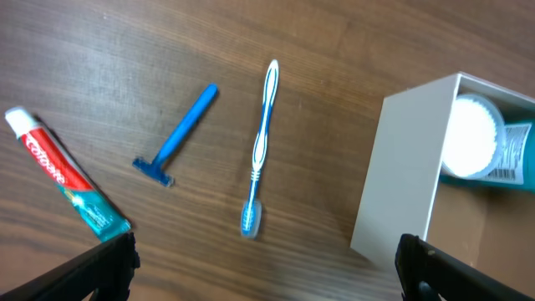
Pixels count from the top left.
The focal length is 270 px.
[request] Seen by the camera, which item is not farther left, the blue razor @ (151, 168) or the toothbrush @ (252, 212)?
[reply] the toothbrush
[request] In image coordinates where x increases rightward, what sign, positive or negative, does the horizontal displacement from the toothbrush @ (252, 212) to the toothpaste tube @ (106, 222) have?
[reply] negative
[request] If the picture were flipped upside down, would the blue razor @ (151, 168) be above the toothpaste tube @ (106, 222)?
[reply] no
